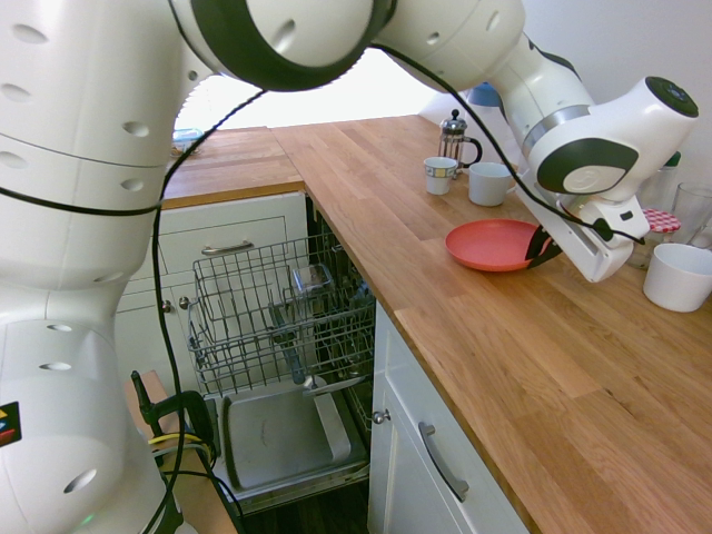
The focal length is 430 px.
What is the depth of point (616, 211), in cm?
56.5
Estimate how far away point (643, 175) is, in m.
0.52
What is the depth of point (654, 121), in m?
0.46
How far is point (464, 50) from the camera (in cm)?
33.6
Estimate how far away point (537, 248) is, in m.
0.72
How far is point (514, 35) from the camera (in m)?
0.34
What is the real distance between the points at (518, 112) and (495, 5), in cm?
23.5
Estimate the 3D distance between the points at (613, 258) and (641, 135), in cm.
17.4
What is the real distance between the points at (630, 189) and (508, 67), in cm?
22.1
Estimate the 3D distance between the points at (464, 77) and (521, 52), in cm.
17.7
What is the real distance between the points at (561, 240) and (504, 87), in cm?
25.9
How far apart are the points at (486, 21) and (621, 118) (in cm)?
23.9
